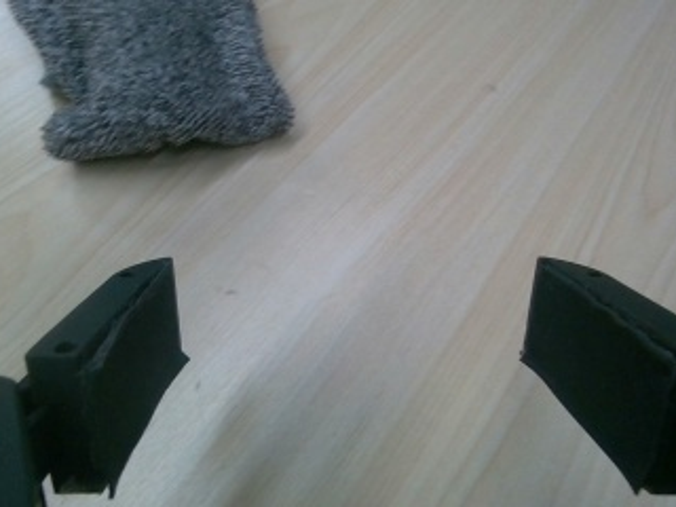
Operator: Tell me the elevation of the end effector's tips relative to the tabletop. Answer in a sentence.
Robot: The tips are 40 mm up.
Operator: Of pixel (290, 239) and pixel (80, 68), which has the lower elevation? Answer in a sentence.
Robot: It's pixel (290, 239).
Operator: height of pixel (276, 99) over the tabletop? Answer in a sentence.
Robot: Its height is 17 mm.
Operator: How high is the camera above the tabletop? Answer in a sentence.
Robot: The camera is at 143 mm.
